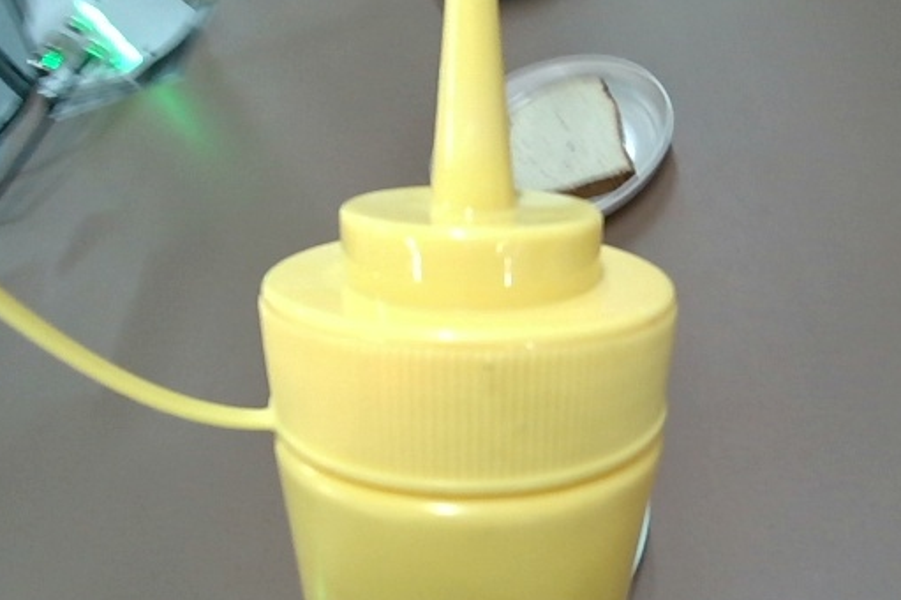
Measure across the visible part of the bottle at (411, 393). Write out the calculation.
Physical span ≈ 5.1 cm
Opposite edges: (272, 393), (663, 393)
Apparent span = 663 − 272 = 391 px
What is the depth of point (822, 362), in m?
0.402
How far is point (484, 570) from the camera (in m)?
0.087
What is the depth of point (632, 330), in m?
0.078
